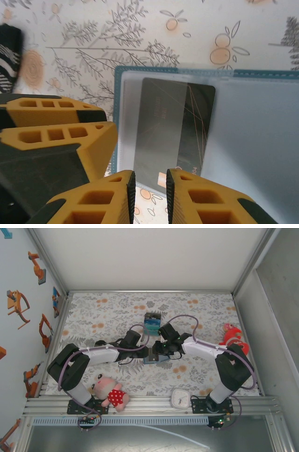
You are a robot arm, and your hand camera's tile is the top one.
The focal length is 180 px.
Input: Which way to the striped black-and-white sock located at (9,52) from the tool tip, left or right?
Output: left
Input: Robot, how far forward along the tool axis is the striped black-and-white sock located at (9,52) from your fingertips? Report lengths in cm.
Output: about 16.4 centimeters
